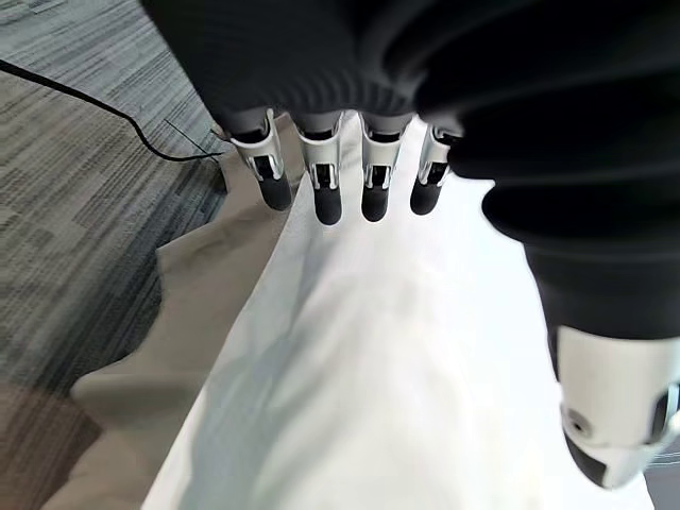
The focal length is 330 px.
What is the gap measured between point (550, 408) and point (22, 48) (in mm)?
960

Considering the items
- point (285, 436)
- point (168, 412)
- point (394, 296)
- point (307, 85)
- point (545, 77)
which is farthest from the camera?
point (168, 412)

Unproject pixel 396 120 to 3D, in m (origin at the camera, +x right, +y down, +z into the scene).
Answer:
(0.016, -0.050, 0.108)

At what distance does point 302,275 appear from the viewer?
25.6 cm

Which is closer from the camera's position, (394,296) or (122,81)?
(394,296)

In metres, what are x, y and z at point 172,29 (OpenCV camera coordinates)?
(-0.030, -0.042, 0.057)

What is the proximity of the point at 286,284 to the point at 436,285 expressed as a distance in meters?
0.115

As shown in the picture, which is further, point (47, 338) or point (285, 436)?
point (47, 338)

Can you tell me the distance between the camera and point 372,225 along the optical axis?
26.6 cm

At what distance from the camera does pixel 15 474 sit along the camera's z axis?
38.2 cm

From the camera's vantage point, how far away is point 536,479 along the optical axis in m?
0.177

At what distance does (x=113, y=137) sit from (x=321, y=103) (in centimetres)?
77.3

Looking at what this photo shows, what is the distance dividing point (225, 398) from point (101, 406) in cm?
16.3

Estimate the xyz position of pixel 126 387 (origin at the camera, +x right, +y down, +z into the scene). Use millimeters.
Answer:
(-188, 97, 285)

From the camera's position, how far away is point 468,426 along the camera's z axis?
184mm

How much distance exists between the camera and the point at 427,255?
0.255 metres

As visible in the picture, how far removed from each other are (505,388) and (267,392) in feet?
0.471

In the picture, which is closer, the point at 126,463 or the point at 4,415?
the point at 126,463

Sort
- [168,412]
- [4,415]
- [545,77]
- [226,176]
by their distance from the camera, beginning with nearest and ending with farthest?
[545,77], [168,412], [4,415], [226,176]

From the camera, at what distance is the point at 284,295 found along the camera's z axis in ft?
0.829

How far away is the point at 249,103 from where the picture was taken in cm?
7.3

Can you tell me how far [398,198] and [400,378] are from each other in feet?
0.532

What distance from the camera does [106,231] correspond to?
57.1 cm
